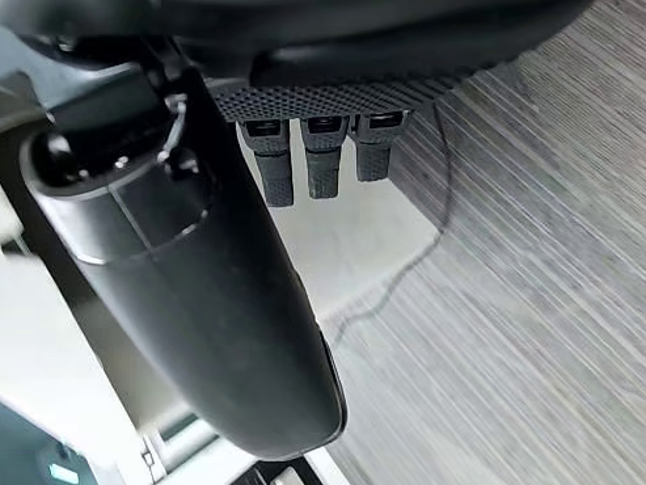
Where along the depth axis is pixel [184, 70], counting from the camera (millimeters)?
About 58 millimeters.
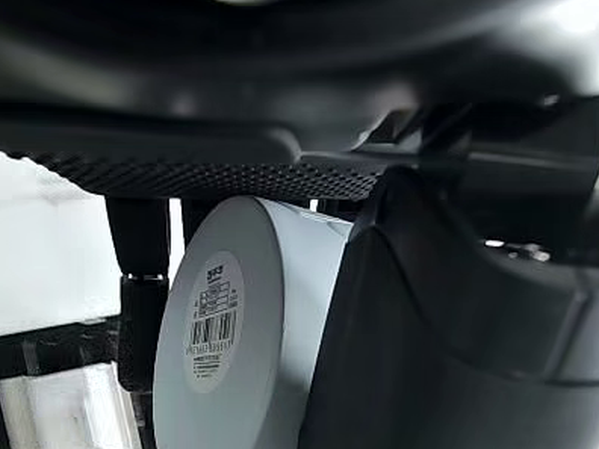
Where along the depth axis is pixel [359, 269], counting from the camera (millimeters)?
About 65 millimeters.
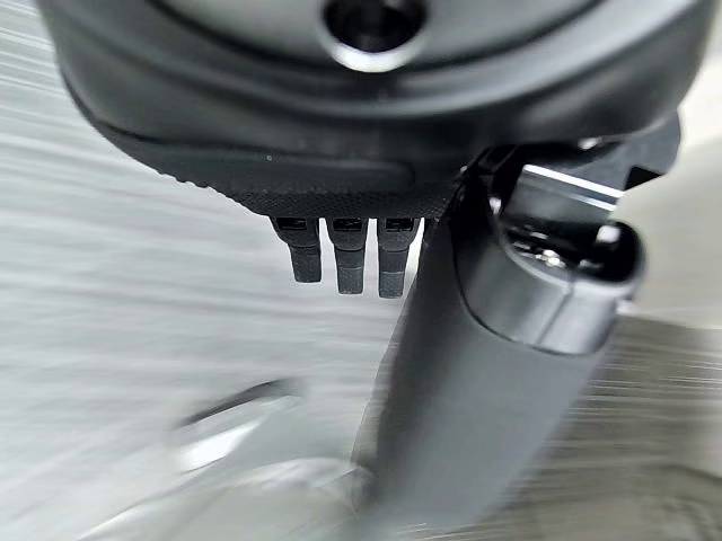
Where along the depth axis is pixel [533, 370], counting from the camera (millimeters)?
About 60 millimeters.
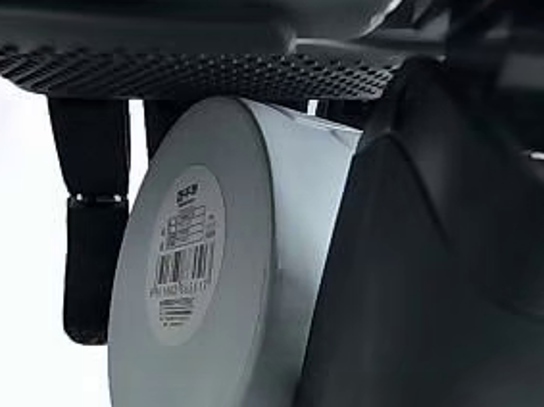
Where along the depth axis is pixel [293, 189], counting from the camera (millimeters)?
About 88 millimeters.
